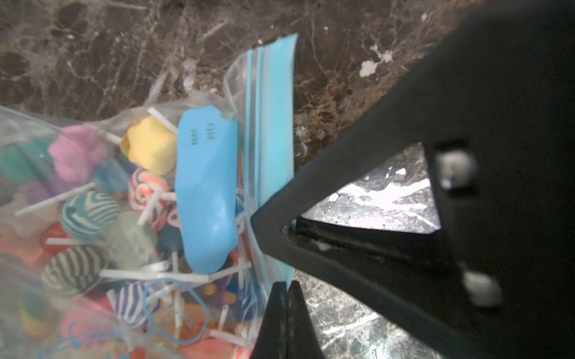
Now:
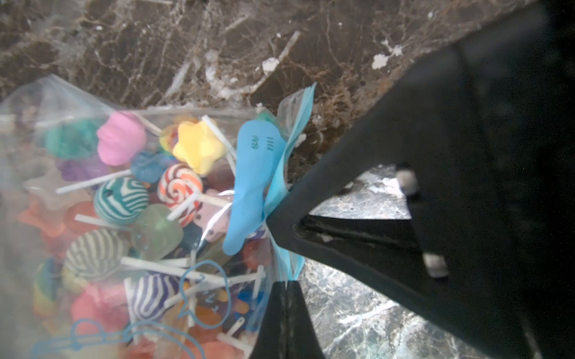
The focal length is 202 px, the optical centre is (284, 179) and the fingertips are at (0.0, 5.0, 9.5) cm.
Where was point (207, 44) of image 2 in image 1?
[184, 52]
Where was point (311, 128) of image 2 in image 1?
[295, 140]
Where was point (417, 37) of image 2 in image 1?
[409, 42]
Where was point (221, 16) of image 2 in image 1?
[198, 22]
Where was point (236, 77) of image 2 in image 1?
[216, 88]
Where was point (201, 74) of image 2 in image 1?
[179, 84]
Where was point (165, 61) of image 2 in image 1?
[141, 71]
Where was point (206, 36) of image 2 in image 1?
[183, 43]
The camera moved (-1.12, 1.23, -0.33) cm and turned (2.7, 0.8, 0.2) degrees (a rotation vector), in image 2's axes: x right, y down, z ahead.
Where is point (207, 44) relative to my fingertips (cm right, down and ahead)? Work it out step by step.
Match in image 1: (184, 52)
Lens distortion: small
With the camera's turn undone = (184, 52) rotated by (-2.7, -0.8, -0.2) degrees = (183, 64)
Shift in x = 183 - 207 = -24 px
Pixels from centre = 183 - 284 = -101 px
Depth = (focal length * move right - pixels from centre * move ahead) / shift = (202 * (-1.12) - (-101) * (-0.33)) / (-24) = (-226.24 - 33.33) / (-24) = -259.57 / (-24) = 10.8 cm
Right of the camera ~ -4.1 cm
Down from the camera ~ -6.8 cm
From the fingertips = (right, down, depth) - fingertips = (-4.1, -6.8, 10.8) - (0.0, 5.0, 9.5) = (-4.1, -11.8, 1.3) cm
Between the fingers? no
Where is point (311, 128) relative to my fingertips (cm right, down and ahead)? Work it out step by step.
Match in image 1: (295, 140)
Lens distortion: small
With the camera's turn undone = (295, 140) rotated by (-2.7, -0.8, -0.2) degrees = (292, 150)
Shift in y = 150 - 128 = 22 px
Pixels from centre = 150 - 179 = -29 px
Depth = (focal length * move down - pixels from centre * move ahead) / shift = (202 * 1.23 - (-29) * (-0.33)) / 22 = (248.46 - 9.57) / 22 = 238.89 / 22 = 10.9 cm
Right of the camera = (x - centre x) * depth / focal length = (311 - 284) * 10.9 / 202 = 1.5 cm
Down from the camera = (y - centre y) * depth / focal length = (128 - 179) * 10.9 / 202 = -2.8 cm
From the fingertips = (right, down, depth) - fingertips = (1.5, -2.8, 10.9) - (0.0, 5.0, 9.5) = (1.5, -7.8, 1.4) cm
Between the fingers? no
